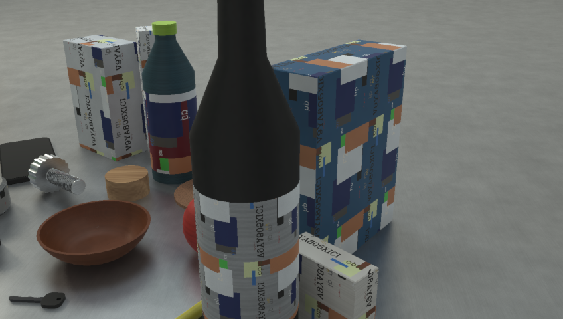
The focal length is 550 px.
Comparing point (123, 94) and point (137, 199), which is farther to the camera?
point (123, 94)

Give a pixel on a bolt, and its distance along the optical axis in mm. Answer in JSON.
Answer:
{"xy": [54, 175], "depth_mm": 686}

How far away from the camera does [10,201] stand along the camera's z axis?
2.202 ft

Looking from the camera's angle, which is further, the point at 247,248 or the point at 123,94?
the point at 123,94

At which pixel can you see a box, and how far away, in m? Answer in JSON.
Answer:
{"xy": [346, 137], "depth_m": 0.505}

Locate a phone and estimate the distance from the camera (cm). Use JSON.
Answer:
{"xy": [22, 157], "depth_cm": 79.7}

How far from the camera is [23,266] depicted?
1.823 feet

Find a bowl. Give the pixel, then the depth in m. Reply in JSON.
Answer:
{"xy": [94, 231], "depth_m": 0.608}

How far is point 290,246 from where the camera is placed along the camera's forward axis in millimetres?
389

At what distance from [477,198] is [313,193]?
11.78 inches

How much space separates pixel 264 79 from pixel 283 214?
9.2 centimetres

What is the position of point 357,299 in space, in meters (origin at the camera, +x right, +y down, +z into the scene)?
(0.058, 0.107, 0.422)

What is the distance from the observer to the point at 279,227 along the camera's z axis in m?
0.374

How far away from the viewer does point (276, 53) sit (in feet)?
4.855

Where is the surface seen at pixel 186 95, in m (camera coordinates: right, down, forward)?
(-0.120, -0.081, 0.694)

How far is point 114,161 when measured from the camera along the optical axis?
0.803 m

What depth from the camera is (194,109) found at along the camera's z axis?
2.349ft

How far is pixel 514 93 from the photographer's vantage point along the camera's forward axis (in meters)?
1.119

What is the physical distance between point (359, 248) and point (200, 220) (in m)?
0.251

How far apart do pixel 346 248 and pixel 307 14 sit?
5.591 ft

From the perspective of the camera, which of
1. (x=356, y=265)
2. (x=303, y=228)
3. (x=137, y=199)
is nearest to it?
(x=356, y=265)
